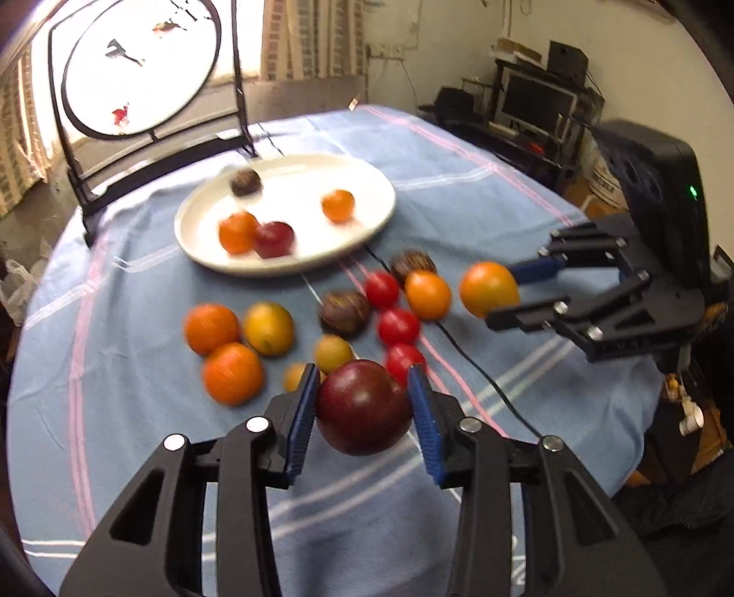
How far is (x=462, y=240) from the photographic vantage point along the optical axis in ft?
0.980

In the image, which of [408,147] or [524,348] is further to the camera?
[408,147]

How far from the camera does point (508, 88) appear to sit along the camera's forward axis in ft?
3.464

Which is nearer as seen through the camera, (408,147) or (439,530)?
(439,530)

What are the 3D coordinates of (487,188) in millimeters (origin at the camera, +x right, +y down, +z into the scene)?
(198, -181, 391)

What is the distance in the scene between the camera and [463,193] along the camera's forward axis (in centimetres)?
37.5

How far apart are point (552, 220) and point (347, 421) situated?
1.335 feet

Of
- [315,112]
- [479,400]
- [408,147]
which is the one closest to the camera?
[479,400]

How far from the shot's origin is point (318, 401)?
0.106 meters

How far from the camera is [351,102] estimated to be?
1.052m

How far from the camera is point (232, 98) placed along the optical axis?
82.3 cm

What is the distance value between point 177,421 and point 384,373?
0.521 ft

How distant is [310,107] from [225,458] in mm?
1319

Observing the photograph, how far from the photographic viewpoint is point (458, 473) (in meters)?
0.063

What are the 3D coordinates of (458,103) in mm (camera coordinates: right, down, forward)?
(451, -940, 1039)

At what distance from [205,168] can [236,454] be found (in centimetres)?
56.1

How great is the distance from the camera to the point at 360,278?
25.8cm
